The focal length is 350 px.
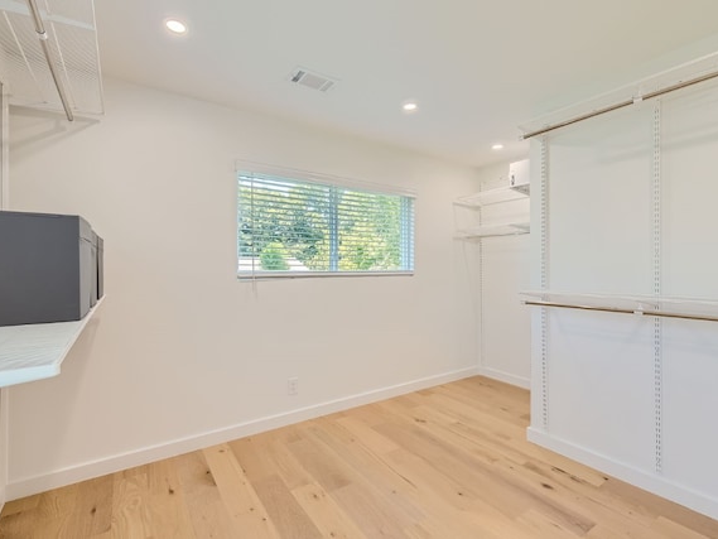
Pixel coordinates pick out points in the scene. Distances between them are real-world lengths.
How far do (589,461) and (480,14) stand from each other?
2567mm

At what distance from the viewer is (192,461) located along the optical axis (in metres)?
2.20

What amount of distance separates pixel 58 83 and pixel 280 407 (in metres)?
2.33

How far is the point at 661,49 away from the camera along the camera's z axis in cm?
189

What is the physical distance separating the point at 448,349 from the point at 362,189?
1.93 metres

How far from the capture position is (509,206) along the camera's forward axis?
148 inches

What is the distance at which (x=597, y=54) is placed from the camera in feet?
6.37

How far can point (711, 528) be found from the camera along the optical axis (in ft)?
5.62

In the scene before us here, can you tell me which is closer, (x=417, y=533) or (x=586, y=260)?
(x=417, y=533)

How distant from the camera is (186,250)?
2309 mm

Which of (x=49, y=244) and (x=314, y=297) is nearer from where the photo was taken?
(x=49, y=244)

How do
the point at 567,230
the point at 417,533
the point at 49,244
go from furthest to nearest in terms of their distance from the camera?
the point at 567,230, the point at 417,533, the point at 49,244

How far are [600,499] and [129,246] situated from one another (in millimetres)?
3023

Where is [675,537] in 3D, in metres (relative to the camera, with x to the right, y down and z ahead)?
(1.44, 1.22, 1.65)

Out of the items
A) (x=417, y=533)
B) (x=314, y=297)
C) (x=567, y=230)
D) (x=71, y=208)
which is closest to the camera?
(x=417, y=533)

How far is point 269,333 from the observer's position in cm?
265

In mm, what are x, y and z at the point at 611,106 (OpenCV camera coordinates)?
(1407, -910, 2018)

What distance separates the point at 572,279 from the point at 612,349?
0.47 m

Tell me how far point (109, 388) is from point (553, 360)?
9.29 feet

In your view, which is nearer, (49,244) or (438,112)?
(49,244)

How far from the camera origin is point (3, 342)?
0.82 m

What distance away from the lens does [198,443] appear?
2.34 metres

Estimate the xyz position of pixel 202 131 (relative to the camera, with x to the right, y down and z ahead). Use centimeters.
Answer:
(-107, -94, 237)
